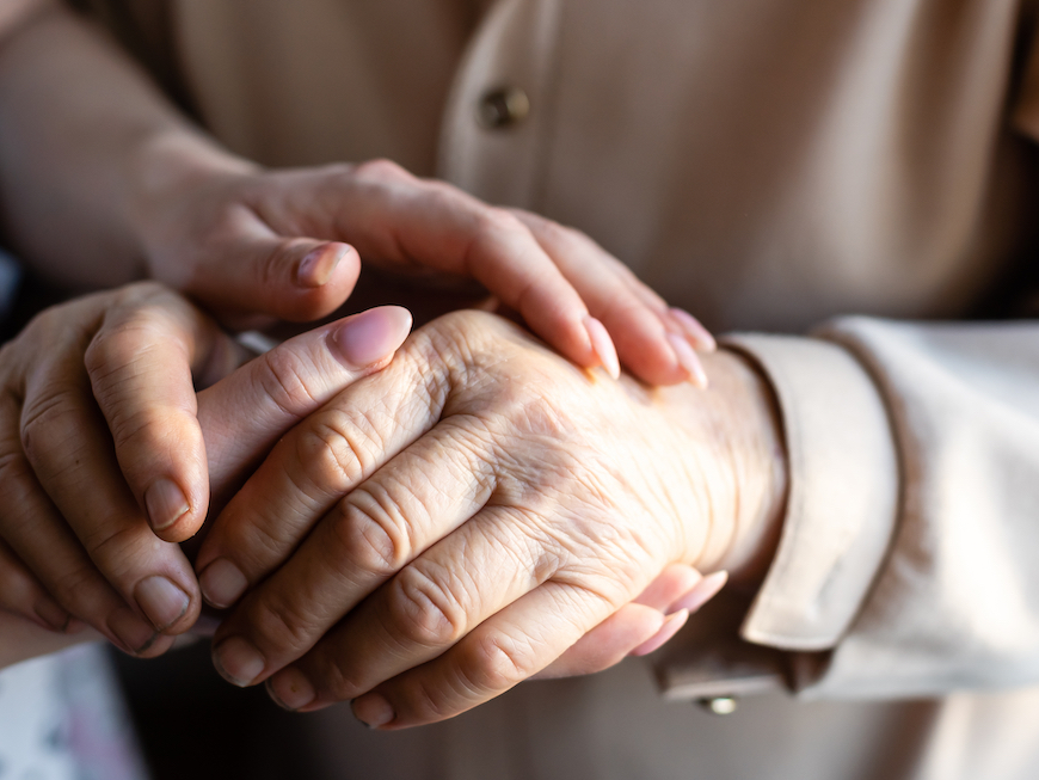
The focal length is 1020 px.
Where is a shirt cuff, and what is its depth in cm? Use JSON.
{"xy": [822, 492], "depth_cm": 27.6}
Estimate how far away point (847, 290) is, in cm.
33.8
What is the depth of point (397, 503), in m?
0.230
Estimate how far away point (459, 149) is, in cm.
34.7
